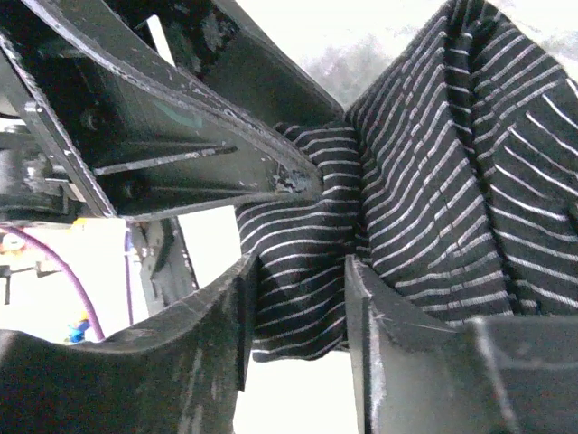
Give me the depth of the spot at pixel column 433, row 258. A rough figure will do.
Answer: 11 cm.
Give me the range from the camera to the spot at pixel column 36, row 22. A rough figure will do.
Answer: 11 cm.
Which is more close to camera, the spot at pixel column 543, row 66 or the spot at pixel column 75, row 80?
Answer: The spot at pixel column 543, row 66.
